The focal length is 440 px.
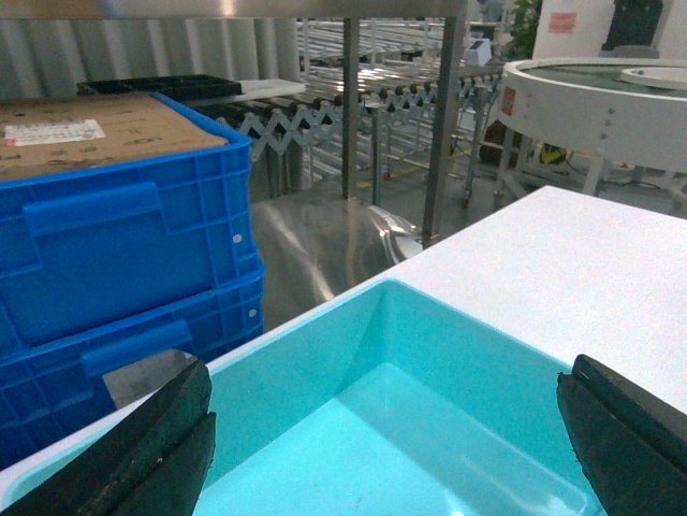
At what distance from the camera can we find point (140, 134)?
522mm

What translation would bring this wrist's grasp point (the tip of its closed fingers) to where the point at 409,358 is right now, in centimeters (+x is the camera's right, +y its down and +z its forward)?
(4.6, 6.5, 32.7)

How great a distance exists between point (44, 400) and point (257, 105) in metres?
1.285

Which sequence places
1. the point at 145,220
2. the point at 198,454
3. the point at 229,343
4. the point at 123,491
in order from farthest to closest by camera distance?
the point at 229,343 > the point at 145,220 > the point at 198,454 > the point at 123,491

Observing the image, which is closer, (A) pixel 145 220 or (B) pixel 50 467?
(B) pixel 50 467

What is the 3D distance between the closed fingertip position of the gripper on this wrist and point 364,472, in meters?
0.285

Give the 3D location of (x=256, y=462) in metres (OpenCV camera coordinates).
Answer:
(-0.080, 0.159, 0.356)

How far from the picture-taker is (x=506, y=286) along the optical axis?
607mm

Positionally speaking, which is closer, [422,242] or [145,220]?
[145,220]

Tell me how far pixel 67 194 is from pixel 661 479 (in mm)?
431

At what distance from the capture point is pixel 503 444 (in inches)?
14.48

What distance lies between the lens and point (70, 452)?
0.838 ft

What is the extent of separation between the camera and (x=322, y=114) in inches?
64.63

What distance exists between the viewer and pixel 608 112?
151.9 centimetres

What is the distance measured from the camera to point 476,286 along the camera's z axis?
23.87 inches

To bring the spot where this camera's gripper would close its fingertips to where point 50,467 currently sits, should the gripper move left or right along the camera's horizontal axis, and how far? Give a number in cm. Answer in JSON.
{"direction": "left", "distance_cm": 18.1}

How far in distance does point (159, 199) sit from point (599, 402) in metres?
0.417

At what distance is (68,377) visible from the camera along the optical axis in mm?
438

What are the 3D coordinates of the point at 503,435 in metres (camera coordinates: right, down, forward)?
(0.129, 0.143, 0.371)

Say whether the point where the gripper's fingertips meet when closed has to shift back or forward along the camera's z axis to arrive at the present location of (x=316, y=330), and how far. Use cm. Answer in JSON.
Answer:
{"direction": "forward", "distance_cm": 26.5}

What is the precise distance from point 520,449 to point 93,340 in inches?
16.24

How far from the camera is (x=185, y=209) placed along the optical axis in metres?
0.440

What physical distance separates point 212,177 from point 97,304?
0.169 metres

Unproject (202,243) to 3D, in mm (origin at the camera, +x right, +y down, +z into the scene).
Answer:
(-163, -28, 469)

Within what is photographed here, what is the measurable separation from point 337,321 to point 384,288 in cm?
6.0

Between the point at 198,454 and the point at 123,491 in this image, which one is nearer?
the point at 123,491

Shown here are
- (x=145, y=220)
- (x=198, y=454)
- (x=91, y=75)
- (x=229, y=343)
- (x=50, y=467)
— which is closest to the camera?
(x=198, y=454)
